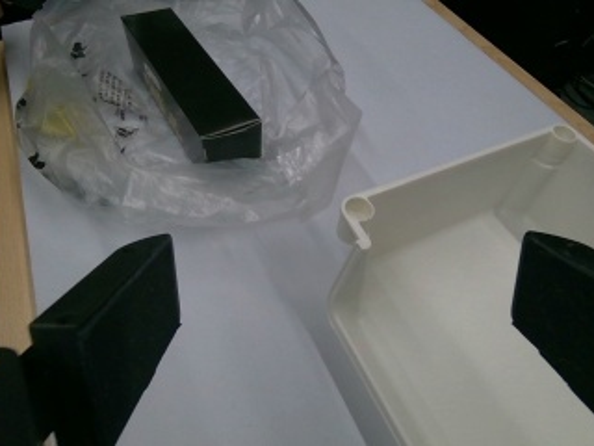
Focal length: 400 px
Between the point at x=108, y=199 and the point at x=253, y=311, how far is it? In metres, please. Looks like 0.121 metres.
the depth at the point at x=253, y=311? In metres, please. 0.274 metres or so.
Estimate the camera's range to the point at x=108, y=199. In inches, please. 10.6 inches, roughly.
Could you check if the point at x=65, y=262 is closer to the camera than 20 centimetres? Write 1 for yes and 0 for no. 0
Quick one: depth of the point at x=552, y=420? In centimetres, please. 24.2 centimetres from the camera.
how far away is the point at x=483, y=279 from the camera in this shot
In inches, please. Somewhere near 11.7 inches.
